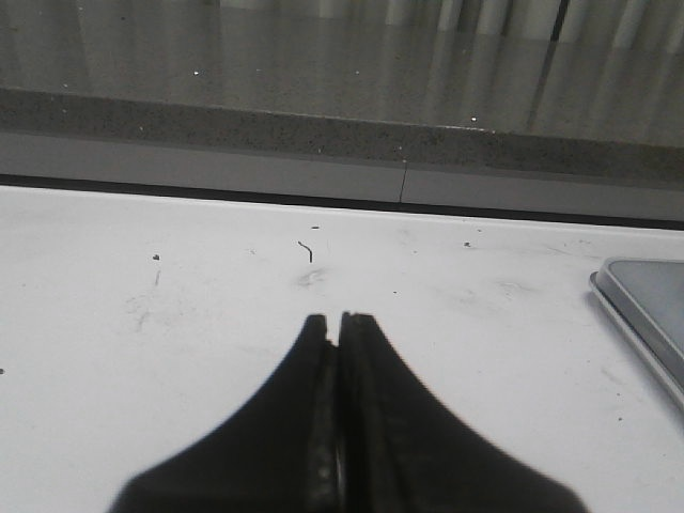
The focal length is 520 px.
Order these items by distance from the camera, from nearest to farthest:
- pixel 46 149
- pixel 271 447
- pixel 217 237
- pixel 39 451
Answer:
pixel 271 447
pixel 39 451
pixel 217 237
pixel 46 149

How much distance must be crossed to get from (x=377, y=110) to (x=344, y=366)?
45.3 cm

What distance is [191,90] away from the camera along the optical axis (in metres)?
0.529

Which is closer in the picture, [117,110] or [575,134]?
[117,110]

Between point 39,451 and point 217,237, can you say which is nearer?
point 39,451

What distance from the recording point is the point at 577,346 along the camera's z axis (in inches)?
15.22

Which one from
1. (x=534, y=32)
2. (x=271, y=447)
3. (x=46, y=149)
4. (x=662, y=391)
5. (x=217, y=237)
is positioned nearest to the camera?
(x=271, y=447)

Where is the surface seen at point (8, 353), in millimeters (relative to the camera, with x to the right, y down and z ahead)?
(-209, 75, 329)

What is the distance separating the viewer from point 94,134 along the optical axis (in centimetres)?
50.2

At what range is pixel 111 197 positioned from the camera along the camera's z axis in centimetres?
52.0

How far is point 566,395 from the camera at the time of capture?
0.342m

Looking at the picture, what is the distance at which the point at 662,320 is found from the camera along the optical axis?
362mm

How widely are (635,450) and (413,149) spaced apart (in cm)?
31.4

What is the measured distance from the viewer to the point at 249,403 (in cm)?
8.2

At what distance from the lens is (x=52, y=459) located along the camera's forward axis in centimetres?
26.9

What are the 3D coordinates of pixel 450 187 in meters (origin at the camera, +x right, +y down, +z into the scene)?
(0.112, -0.047, 0.546)

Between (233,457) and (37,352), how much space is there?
326mm

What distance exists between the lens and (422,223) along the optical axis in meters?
0.537

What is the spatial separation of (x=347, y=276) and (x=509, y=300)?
0.134m

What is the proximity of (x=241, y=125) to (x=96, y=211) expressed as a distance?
0.512 feet

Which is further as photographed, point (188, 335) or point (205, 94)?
point (205, 94)

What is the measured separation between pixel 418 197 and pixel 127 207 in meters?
0.290

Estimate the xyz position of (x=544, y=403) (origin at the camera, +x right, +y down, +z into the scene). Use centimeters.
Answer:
(12.8, 10.8, 33.5)
